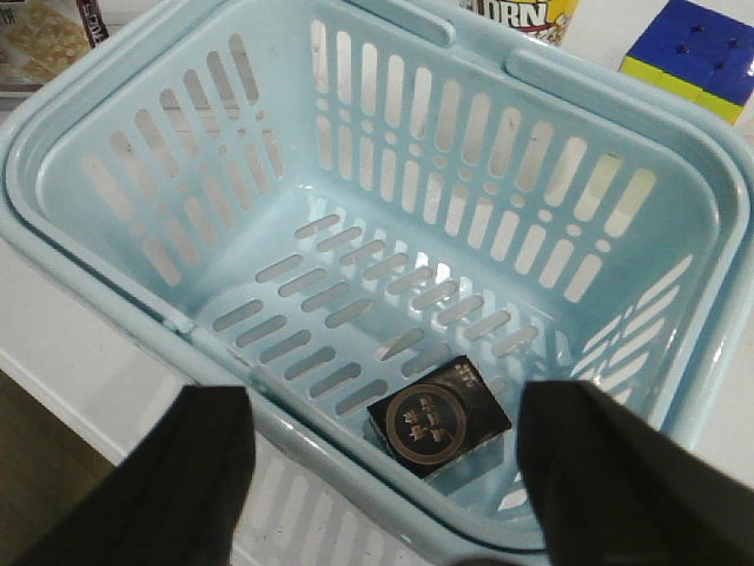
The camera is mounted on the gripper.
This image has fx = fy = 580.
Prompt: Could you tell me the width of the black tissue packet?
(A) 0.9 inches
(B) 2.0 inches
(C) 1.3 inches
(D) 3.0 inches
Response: (B)

